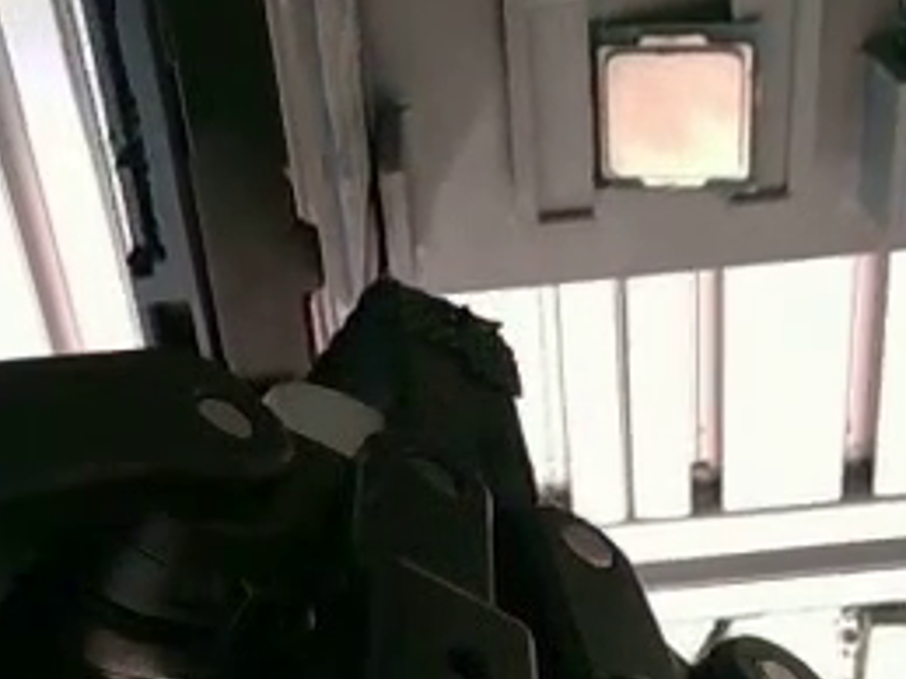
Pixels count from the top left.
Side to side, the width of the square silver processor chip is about 3 centimetres.
